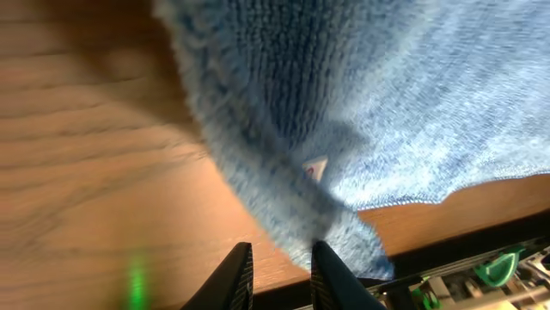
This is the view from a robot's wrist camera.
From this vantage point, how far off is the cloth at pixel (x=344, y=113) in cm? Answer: 9.3
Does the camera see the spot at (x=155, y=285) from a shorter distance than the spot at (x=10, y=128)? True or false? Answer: false
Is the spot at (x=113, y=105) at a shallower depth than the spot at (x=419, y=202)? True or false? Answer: true
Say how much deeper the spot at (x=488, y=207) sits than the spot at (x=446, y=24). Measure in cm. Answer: 14.2
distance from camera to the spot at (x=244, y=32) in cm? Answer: 6.5
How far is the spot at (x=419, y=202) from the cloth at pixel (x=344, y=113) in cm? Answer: 11.3
